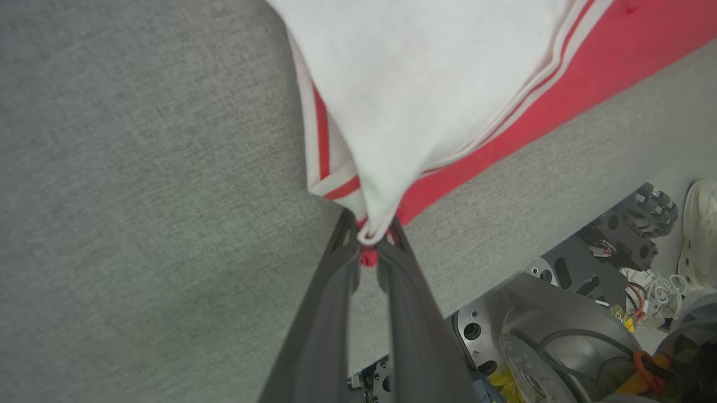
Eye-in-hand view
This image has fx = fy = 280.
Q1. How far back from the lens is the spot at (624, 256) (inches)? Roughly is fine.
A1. ~16 inches

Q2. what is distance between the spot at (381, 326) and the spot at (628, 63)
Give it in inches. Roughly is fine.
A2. ~7 inches

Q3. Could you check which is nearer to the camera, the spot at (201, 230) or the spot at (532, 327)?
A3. The spot at (201, 230)

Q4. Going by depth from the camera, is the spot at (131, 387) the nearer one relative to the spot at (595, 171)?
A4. Yep

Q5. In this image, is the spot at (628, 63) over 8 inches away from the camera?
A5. Nope

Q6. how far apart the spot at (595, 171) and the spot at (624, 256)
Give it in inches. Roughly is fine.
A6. ~16 inches

